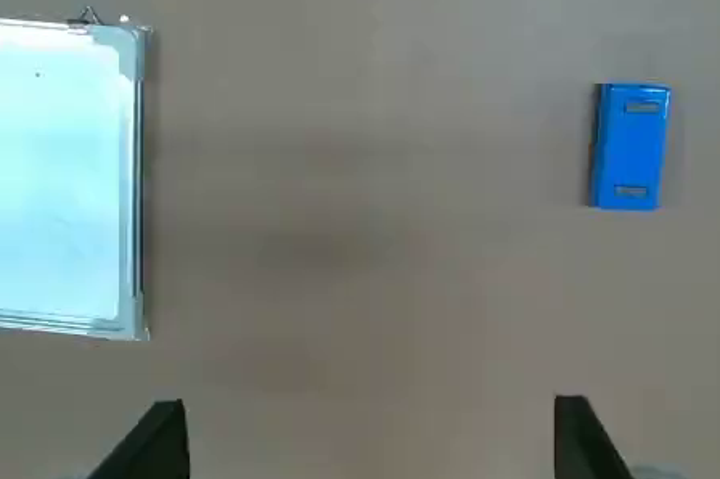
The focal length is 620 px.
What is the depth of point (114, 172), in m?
0.573
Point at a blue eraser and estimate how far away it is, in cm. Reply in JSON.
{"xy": [635, 108], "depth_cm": 52.4}
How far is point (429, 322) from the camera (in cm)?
59.7
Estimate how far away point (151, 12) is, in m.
0.558
